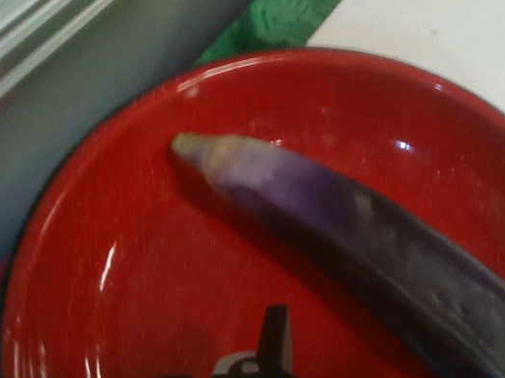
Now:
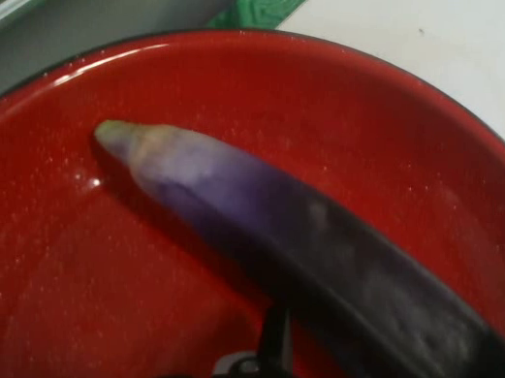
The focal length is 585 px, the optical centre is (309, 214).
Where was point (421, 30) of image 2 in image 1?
[433, 31]
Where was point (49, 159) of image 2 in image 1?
[140, 170]
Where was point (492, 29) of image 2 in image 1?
[497, 24]
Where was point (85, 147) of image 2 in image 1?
[166, 158]
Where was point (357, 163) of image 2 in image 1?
[390, 153]
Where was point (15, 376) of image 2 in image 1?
[133, 351]
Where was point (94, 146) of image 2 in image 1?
[172, 156]
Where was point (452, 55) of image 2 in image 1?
[463, 51]
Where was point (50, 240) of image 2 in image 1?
[146, 238]
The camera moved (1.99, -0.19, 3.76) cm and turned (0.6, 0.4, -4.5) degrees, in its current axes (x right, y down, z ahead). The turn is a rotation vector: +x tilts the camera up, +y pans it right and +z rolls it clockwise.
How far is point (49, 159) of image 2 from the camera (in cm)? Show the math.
Same point in image 1: (140, 170)
Lens distortion: small
Without the rotation = (140, 170) rotated by (-0.6, -0.4, 4.5) degrees = (139, 163)
Parallax in x = 139 - 49 = 90 px
Pixels from centre = 139 - 309 = -170 px
Depth = (focal length · move right - pixels from centre · move ahead) / parallax = (585 · 1.99 - (-170) · 3.76) / 90 = (1164.15 - (-639.2)) / 90 = 1803.35 / 90 = 20.0 cm
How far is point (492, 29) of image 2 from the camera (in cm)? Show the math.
Same point in image 1: (497, 24)
Lens distortion: small
Without the rotation = (497, 24) rotated by (-0.6, -0.4, 4.5) degrees = (506, 46)
Parallax in y = 46 - 29 = 17 px
Pixels from centre = 46 - 214 = -168 px
Depth = (focal length · move down - pixels from centre · move ahead) / parallax = (585 · (-0.19) - (-168) · 3.76) / 17 = (-111.15 - (-631.68)) / 17 = 520.53 / 17 = 30.6 cm
